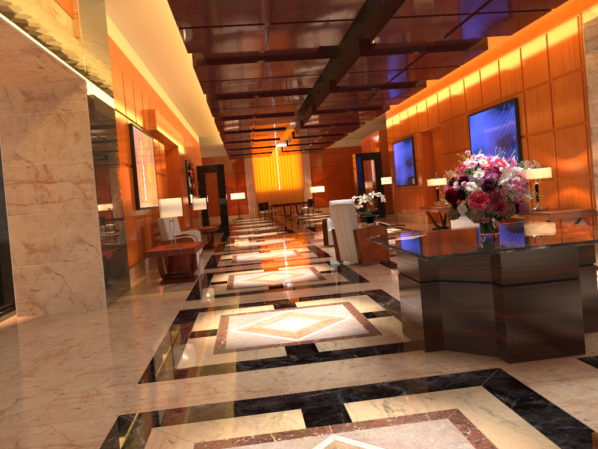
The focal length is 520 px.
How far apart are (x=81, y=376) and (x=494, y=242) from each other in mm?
3035

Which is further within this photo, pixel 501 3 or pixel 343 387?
pixel 501 3

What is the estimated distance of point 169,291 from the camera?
23.2 ft

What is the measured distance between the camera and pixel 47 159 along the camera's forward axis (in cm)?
615

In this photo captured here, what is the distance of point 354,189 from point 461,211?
2752 centimetres

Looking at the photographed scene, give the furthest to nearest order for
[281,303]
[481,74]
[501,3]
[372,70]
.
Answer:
[481,74] → [372,70] → [501,3] → [281,303]

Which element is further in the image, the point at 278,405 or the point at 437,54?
the point at 437,54

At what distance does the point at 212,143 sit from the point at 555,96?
68.0 ft

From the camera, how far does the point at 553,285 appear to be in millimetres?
3278

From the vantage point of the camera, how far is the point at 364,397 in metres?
2.93

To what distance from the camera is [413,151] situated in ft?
50.1

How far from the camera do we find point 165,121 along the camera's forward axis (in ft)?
39.4

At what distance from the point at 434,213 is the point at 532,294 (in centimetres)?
1181

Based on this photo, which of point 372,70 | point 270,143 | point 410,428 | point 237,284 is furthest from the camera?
point 270,143

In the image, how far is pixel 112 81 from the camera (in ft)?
25.4

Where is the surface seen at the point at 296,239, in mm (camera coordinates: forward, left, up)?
(13491, 69, -928)

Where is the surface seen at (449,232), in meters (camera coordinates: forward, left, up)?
(4.32, -1.26, -0.24)

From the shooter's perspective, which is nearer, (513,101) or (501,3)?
(501,3)

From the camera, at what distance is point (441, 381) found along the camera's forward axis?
3065 millimetres

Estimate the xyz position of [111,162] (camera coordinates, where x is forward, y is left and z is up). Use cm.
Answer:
(704, 255, 56)

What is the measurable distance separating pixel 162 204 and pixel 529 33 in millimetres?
6808

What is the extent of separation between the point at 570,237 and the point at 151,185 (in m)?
8.10

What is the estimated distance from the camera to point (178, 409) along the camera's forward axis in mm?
2978
